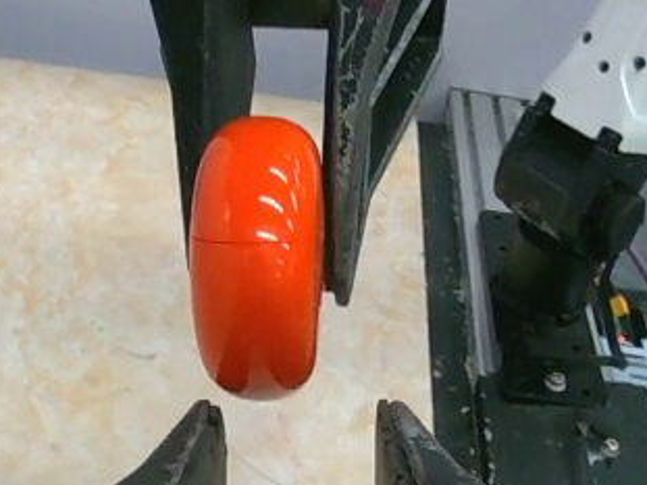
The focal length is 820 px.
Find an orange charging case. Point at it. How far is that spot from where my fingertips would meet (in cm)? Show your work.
Where the fingertips would meet: pixel (302, 423), depth ≈ 14.9 cm
Orange charging case: pixel (256, 213), depth ≈ 12.3 cm
Ahead = object depth - fingertip depth = 12.3 - 14.9 = -2.6 cm
Right of the fingertips ≈ -0.7 cm
Down from the fingertips ≈ -3.5 cm
Distance = √(ahead² + right² + down²) = √((-2.6)² + (-0.7)² + (-3.5)²) = 4.4 cm
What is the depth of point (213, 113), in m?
0.155
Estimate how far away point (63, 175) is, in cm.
64.0
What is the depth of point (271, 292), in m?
0.121
